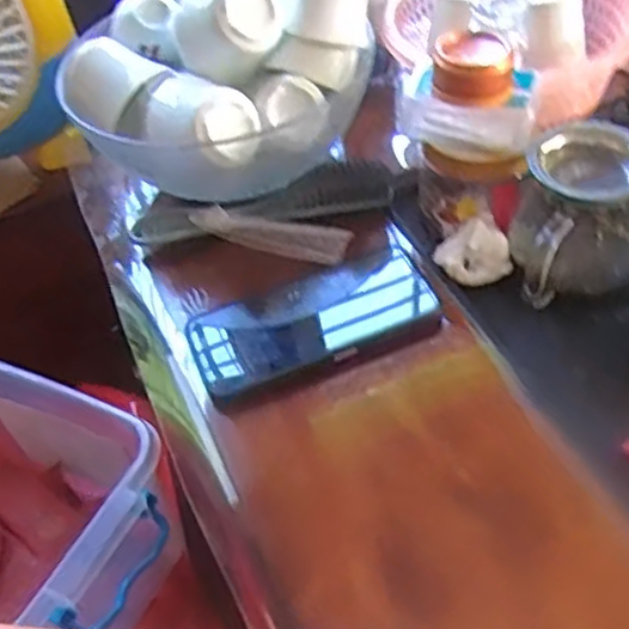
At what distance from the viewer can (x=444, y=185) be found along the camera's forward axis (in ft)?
1.988

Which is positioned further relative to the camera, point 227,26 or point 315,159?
point 315,159

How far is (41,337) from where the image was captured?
0.843 metres

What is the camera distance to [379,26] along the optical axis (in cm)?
65.2

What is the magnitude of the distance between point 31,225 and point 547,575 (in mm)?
574

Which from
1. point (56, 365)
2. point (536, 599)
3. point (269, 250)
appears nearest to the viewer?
point (536, 599)

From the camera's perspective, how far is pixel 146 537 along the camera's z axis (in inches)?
21.73

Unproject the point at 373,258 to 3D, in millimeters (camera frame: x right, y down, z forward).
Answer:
(49, -46, 637)

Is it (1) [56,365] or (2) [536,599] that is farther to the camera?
(1) [56,365]

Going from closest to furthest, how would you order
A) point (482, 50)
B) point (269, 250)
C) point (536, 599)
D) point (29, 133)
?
point (536, 599)
point (482, 50)
point (269, 250)
point (29, 133)

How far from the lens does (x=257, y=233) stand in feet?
1.913

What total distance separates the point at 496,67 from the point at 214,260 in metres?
0.240

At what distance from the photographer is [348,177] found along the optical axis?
596 mm

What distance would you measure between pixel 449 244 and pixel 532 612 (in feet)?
0.869

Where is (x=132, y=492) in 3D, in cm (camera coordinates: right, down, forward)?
(-12.7, 12.4, 54.1)

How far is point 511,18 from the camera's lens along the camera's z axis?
1.760 ft

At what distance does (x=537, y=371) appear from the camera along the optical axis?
49.5cm

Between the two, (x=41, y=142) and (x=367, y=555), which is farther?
(x=41, y=142)

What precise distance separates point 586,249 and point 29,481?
516 millimetres

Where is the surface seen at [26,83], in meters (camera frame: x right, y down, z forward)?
(-0.253, -0.204, 0.719)

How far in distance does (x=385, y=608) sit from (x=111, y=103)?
0.383m

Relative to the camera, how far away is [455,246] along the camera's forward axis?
1.800ft

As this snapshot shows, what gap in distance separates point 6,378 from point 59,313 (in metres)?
0.168
